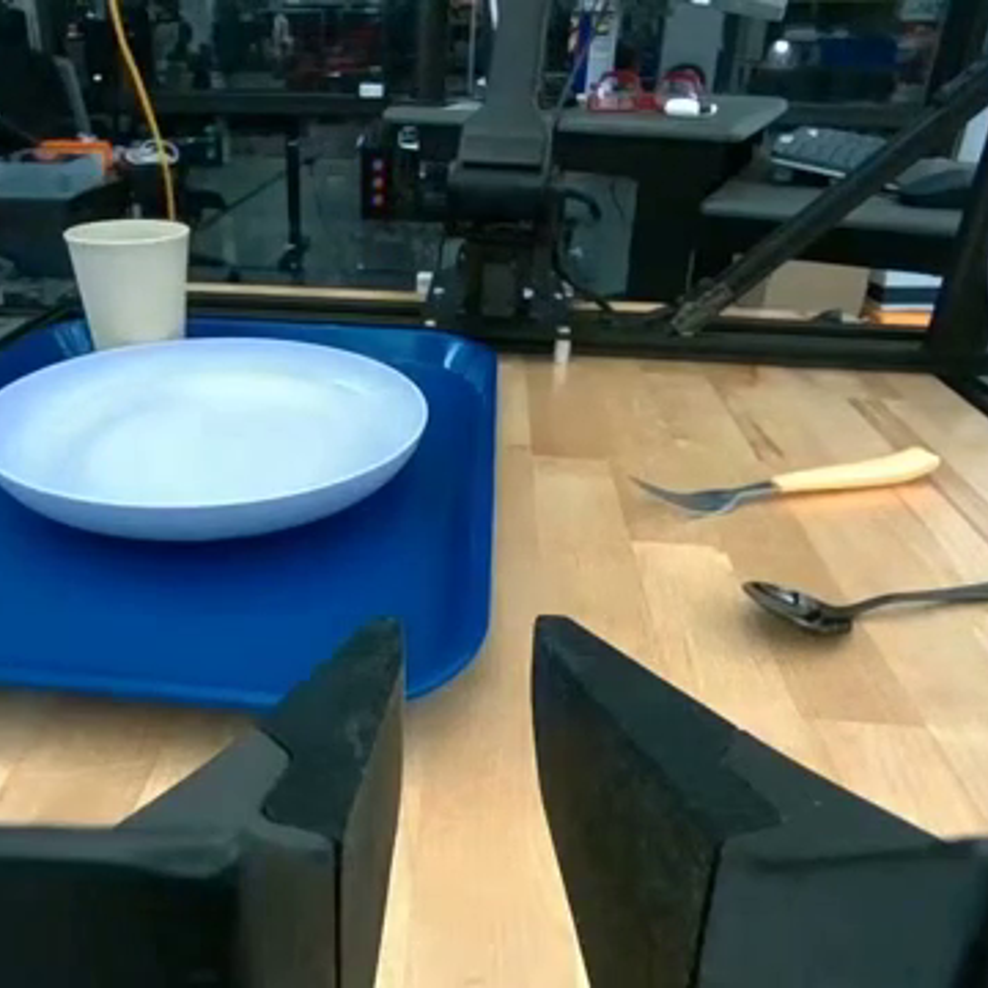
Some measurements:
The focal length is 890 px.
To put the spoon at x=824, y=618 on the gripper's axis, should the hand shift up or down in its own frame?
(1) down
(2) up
1
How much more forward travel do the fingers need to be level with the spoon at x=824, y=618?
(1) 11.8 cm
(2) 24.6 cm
2
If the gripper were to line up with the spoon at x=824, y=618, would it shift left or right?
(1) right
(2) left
1
